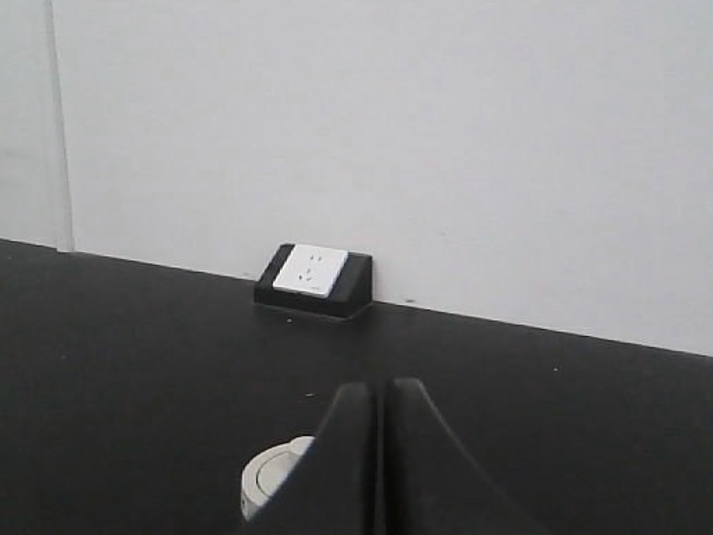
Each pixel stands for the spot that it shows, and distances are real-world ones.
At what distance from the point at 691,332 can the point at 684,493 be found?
1.067 feet

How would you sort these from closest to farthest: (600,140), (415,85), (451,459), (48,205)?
1. (451,459)
2. (600,140)
3. (415,85)
4. (48,205)

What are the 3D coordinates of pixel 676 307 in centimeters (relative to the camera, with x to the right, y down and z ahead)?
(39.1, 4.9, 84.0)

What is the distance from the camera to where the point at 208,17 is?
1.004 metres

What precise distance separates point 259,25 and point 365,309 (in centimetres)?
42.7

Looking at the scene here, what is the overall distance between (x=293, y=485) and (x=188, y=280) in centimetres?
102.5

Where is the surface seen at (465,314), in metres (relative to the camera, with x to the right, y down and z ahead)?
(0.152, 0.065, 0.956)

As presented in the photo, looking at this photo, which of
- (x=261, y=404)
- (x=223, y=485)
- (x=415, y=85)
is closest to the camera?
(x=223, y=485)

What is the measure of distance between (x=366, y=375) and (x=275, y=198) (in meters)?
0.379

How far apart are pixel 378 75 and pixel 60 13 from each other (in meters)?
0.551

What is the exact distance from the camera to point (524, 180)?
2.879 feet

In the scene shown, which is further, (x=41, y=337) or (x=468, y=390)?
(x=41, y=337)

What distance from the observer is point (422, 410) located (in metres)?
0.102

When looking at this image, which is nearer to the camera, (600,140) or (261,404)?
(261,404)

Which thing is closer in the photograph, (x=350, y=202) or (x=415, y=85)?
(x=415, y=85)

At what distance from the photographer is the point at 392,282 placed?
993mm

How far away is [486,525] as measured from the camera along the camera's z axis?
0.075 meters

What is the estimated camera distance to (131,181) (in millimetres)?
1144

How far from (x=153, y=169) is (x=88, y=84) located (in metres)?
0.174

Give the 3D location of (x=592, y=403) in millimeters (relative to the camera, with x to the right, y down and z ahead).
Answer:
(245, 141, 714)

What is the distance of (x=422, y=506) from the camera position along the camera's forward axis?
0.079 m

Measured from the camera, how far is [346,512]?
7.8cm

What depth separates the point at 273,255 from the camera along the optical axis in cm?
106.8
